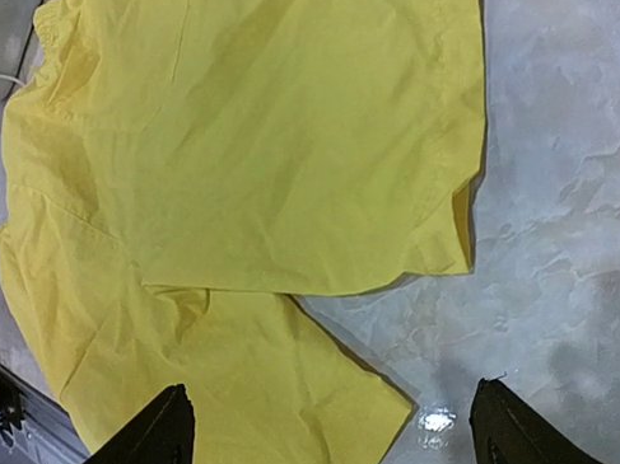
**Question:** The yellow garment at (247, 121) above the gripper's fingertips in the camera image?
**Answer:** yes

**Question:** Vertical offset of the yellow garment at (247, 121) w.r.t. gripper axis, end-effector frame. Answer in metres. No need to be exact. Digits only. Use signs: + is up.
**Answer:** 0.01

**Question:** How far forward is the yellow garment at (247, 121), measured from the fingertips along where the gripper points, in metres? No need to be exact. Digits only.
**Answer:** 0.21

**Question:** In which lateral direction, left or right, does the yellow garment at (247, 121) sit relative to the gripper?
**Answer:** left

